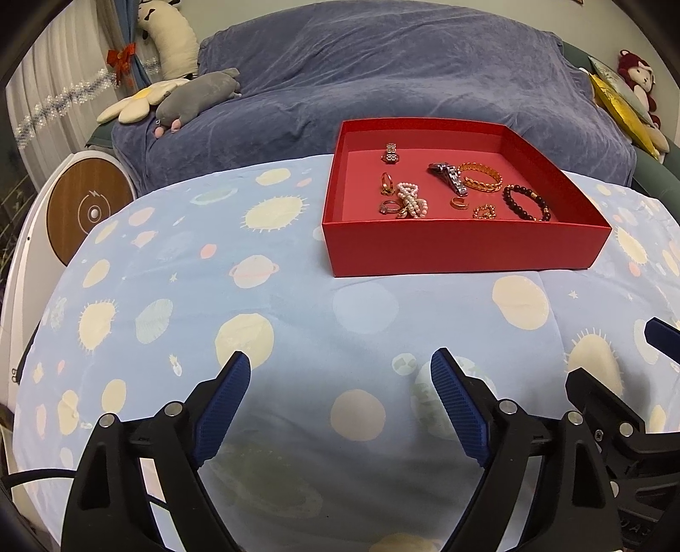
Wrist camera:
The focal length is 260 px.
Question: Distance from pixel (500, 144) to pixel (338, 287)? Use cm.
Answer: about 33.1 cm

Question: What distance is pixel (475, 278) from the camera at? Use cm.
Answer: about 17.6 cm

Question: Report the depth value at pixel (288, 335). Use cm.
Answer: about 16.5 cm

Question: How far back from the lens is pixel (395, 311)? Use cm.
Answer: about 16.7 cm

